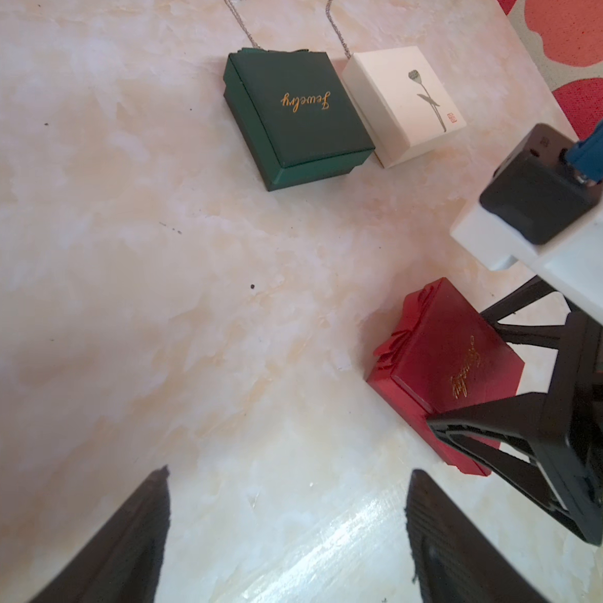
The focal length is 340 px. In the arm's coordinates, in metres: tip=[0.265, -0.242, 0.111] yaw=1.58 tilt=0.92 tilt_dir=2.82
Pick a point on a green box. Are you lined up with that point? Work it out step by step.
Green box: at (305, 136)
Going straight down, the gripper lands at: (215, 461)
Error right in the image ≈ 0.037 m
Error up in the image ≈ 0.186 m
Image right, in the arm's axes = (cos(yaw), sin(yaw)) = (cos(1.58), sin(1.58)) = (-0.009, 1.000)
Image up, in the arm's axes = (-sin(yaw), cos(yaw)) = (-1.000, -0.009)
Move = error right × image right + error up × image up = 0.037 × (-0.009, 1.000) + 0.186 × (-1.000, -0.009) = (-0.186, 0.035) m
New position = tip + move = (0.265, -0.242) + (-0.186, 0.035) = (0.079, -0.207) m
Length of the move = √((-0.186)² + 0.035²) = 0.189 m
Lined up (within 0.02 m)? 0.189 ≥ 0.02, so no
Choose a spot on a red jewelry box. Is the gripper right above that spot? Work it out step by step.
Red jewelry box: at (446, 366)
Going straight down, the gripper lands at: (215, 461)
Error right in the image ≈ 0.131 m
Error up in the image ≈ 0.049 m
Image right, in the arm's axes = (cos(yaw), sin(yaw)) = (cos(1.58), sin(1.58)) = (-0.009, 1.000)
Image up, in the arm's axes = (-sin(yaw), cos(yaw)) = (-1.000, -0.009)
Move = error right × image right + error up × image up = 0.131 × (-0.009, 1.000) + 0.049 × (-1.000, -0.009) = (-0.050, 0.131) m
New position = tip + move = (0.265, -0.242) + (-0.050, 0.131) = (0.215, -0.111) m
Length of the move = √((-0.050)² + 0.131²) = 0.140 m
Lined up (within 0.02 m)? 0.140 ≥ 0.02, so no
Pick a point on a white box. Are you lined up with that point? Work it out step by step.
White box: at (387, 78)
Going straight down, the gripper lands at: (215, 461)
Error right in the image ≈ 0.115 m
Error up in the image ≈ 0.273 m
Image right, in the arm's axes = (cos(yaw), sin(yaw)) = (cos(1.58), sin(1.58)) = (-0.009, 1.000)
Image up, in the arm's axes = (-sin(yaw), cos(yaw)) = (-1.000, -0.009)
Move = error right × image right + error up × image up = 0.115 × (-0.009, 1.000) + 0.273 × (-1.000, -0.009) = (-0.274, 0.113) m
New position = tip + move = (0.265, -0.242) + (-0.274, 0.113) = (-0.009, -0.129) m
Length of the move = √((-0.274)² + 0.113²) = 0.296 m
Lined up (within 0.02 m)? 0.296 ≥ 0.02, so no
